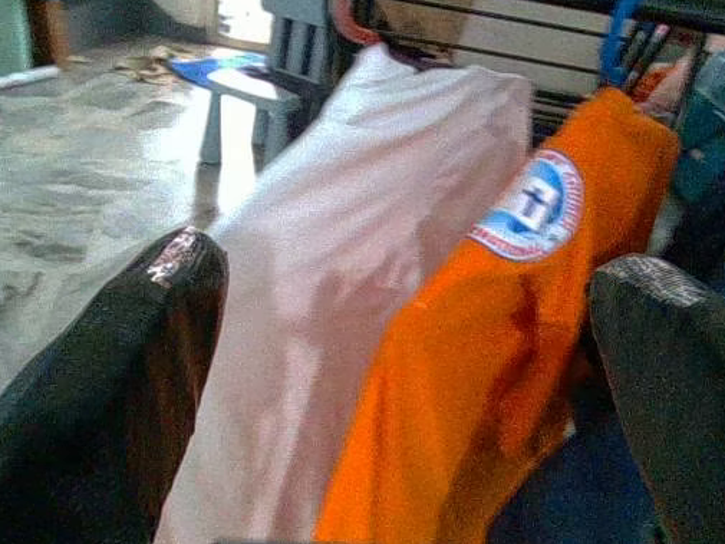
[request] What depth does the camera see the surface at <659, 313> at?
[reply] 8.3 centimeters
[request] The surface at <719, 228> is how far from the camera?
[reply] 35.7 centimeters
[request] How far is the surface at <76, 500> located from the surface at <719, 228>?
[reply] 38.9 centimeters
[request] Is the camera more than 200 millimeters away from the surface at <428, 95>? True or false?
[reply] true
